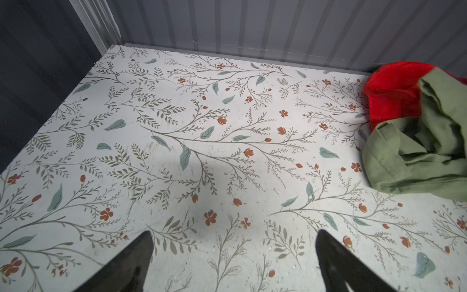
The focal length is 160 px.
(1) left or right for the cloth at (414, 150)
Solution: Confirmed: right.
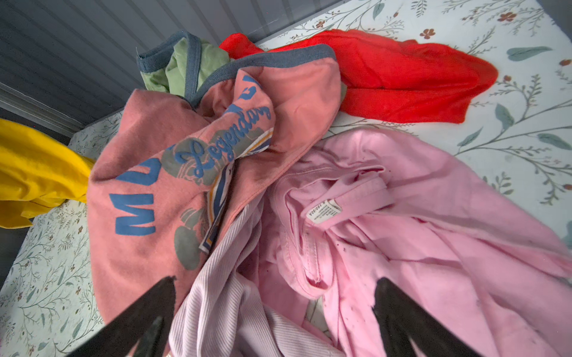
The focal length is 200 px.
(2) left or right for the red garment at (410, 82)
Solution: Confirmed: right.
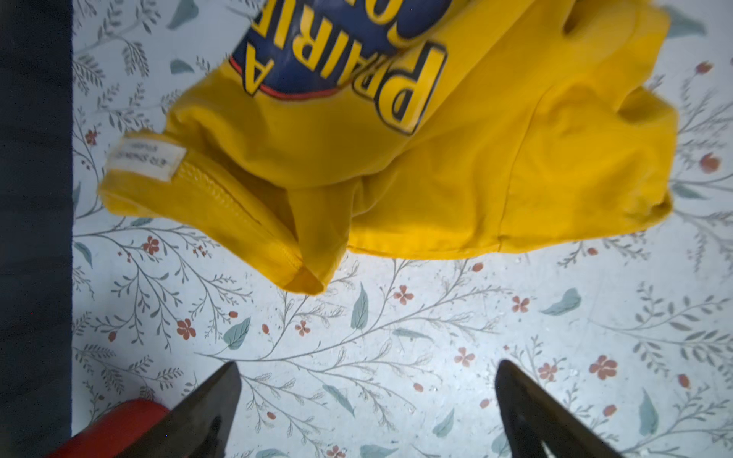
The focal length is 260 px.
(3) left or right for the bright yellow cloth at (523, 150)
Solution: Confirmed: right.
